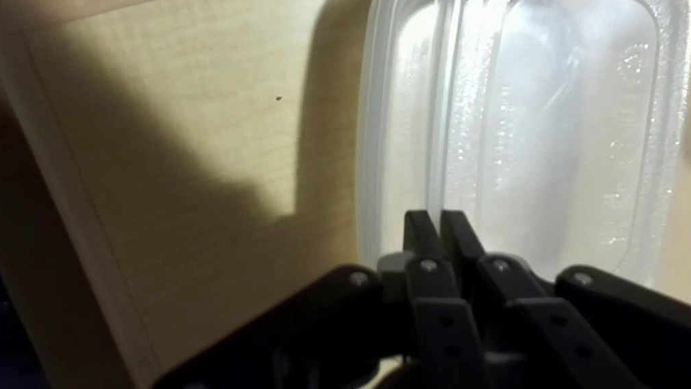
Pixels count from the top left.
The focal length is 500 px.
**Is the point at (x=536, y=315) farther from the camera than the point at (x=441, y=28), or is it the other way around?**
the point at (x=441, y=28)

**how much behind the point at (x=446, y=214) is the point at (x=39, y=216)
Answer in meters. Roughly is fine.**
about 0.17 metres

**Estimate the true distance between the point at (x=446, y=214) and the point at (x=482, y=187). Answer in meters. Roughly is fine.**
about 0.07 metres

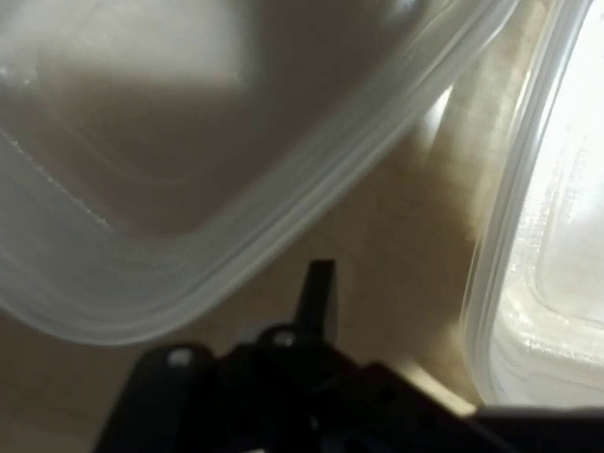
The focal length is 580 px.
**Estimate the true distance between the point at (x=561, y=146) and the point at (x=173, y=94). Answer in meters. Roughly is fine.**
about 0.17 metres

